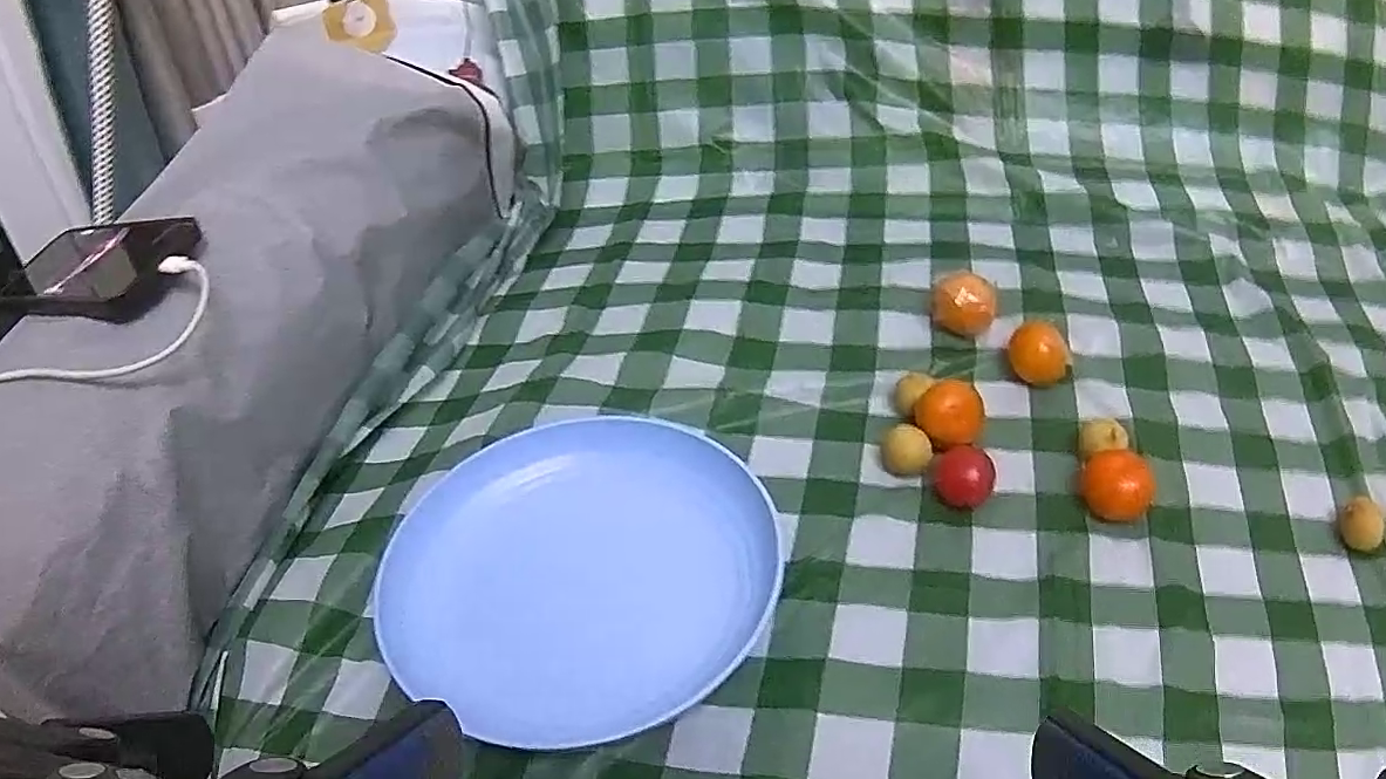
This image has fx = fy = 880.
**To push the fruit group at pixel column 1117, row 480 aside, should the gripper travel along the left or right part of the frame?**
Right.

**Which vertical line of a 3x3 composition grid lies closer to the red round fruit at pixel column 961, row 476: left or right?**
Right.

**If a label said the blue plate at pixel column 582, row 575 is shorter than the fruit group, would the label be inaccurate?**
Yes.

